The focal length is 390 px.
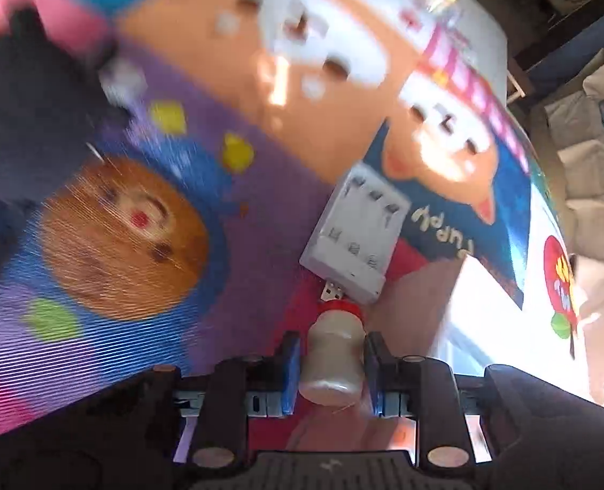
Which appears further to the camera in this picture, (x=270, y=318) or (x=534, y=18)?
(x=534, y=18)

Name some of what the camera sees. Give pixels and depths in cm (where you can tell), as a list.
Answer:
- red cap (341, 306)
- white battery charger (358, 233): 23.5 cm

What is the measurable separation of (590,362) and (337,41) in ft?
2.679

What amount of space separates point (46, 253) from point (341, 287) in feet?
0.523

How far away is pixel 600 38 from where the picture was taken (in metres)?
1.316

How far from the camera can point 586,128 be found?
119.7 centimetres

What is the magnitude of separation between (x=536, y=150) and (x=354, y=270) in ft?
5.203

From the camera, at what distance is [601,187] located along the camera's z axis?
0.978 metres

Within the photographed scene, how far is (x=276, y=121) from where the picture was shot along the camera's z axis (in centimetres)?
24.6

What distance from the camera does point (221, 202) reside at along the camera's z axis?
0.699 feet

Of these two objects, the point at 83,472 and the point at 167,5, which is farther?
the point at 167,5

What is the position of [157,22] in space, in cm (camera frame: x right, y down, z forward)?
(-10.1, -15.1, 22.9)

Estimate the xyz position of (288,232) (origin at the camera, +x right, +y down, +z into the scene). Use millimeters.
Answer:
(-7, -7, 226)

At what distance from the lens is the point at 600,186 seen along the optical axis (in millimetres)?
984

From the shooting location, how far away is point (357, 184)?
249 millimetres

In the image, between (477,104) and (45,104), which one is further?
(477,104)

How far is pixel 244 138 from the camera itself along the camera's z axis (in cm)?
23.2

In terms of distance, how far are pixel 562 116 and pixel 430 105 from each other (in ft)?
4.990
